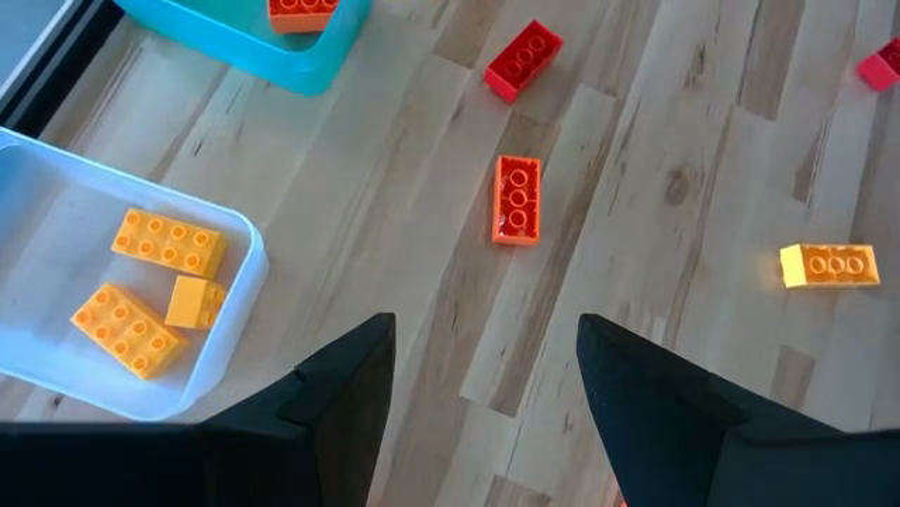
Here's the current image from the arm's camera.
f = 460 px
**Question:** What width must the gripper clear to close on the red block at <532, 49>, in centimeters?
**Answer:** 3.3

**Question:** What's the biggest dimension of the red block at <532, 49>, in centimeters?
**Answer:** 7.0

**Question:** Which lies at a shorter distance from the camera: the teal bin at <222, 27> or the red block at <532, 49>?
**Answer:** teal bin

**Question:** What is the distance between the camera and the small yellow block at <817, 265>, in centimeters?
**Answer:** 35.7

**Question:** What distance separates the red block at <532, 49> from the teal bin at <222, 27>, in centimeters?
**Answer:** 23.1

